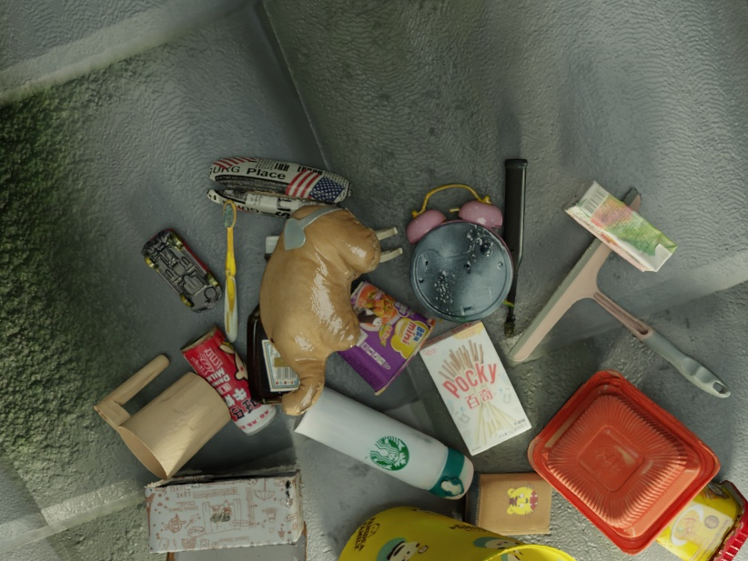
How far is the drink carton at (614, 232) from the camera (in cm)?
95.2
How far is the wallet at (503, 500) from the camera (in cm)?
107.7
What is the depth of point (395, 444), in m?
0.988
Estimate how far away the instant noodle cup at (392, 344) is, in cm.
97.4
